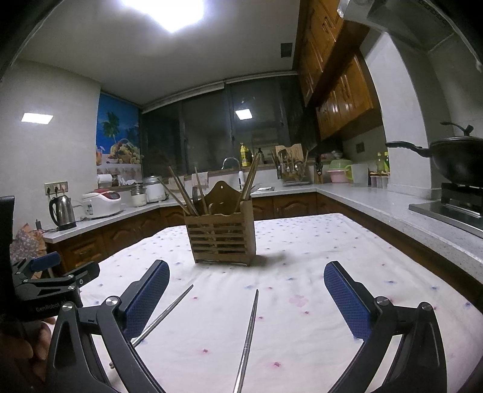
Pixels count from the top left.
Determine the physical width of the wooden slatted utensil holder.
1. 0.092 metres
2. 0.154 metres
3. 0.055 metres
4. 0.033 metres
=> 2.
